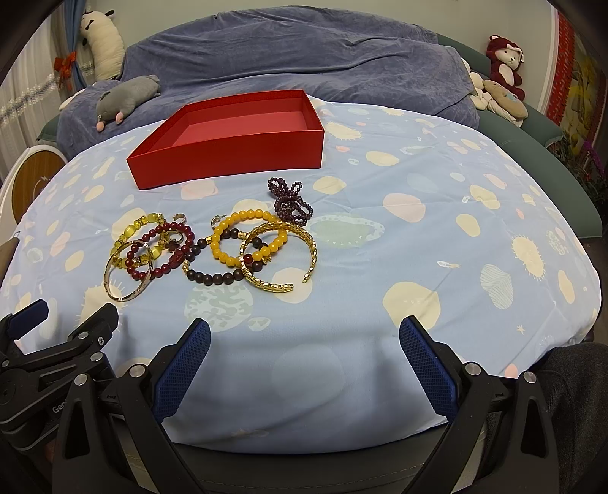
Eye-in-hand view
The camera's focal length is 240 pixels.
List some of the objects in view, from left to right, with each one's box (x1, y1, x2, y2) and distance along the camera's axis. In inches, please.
1. red box: [127, 90, 324, 190]; 13.3 in
2. dark brown bead bracelet: [182, 238, 263, 286]; 6.5 in
3. yellow bead bracelet: [206, 209, 287, 267]; 7.5 in
4. thin gold bangle: [239, 221, 317, 293]; 7.4 in

